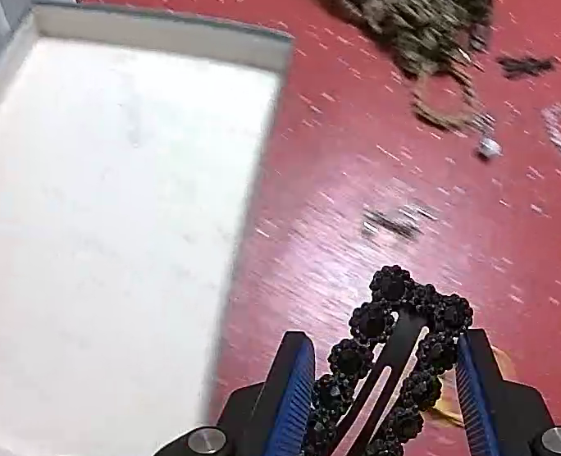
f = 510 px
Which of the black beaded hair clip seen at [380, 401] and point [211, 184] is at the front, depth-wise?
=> the black beaded hair clip seen at [380, 401]
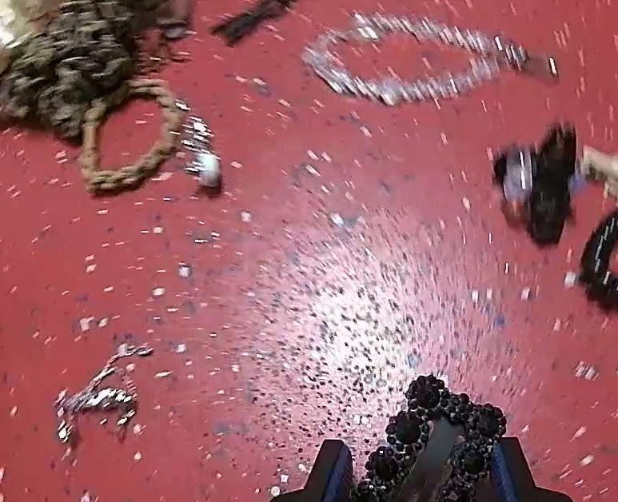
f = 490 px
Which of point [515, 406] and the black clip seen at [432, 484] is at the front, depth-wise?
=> the black clip seen at [432, 484]
